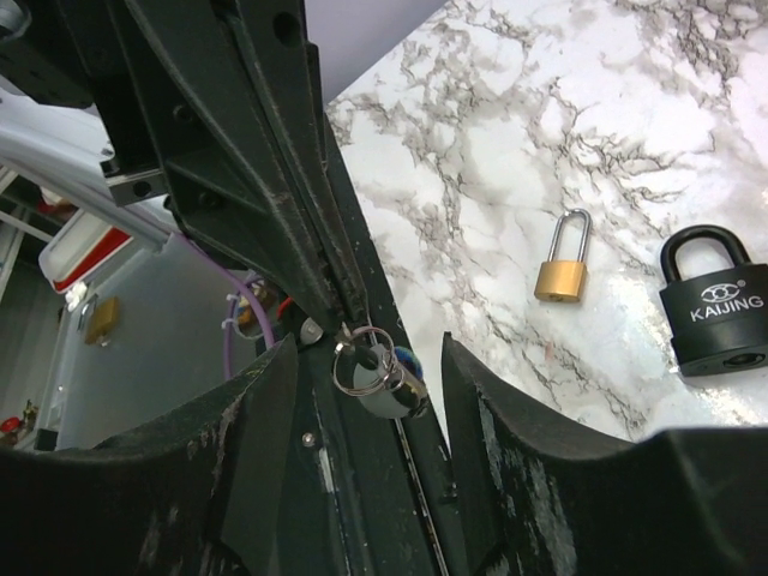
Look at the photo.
Q1. If this photo were rotated 360 degrees, which side would the small brass padlock near (561, 276) be on, right or left?
Options: right | left
A1. right

Q2. Suppose I mirror this picture across its horizontal axis. Would the small brass padlock near (561, 276) then appear on the right or left?
Options: left | right
A2. right

Q3. Which way should the black padlock near (715, 311) slide to reach the nearer side edge of the photo, right or left?
Options: left | right
A3. right

